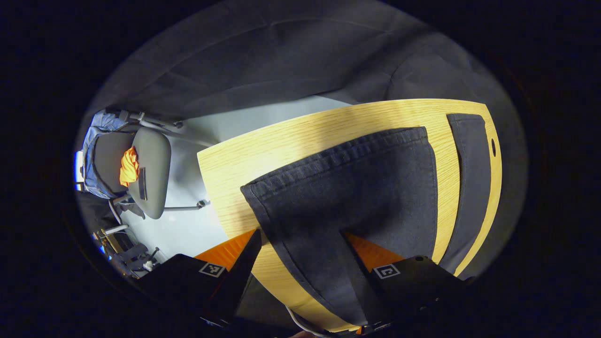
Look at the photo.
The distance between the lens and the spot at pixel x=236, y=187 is 14.9 centimeters.
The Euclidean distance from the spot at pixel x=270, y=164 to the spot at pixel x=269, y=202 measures 4.2 centimeters.
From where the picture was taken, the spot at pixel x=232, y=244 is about 10.7 centimeters away.
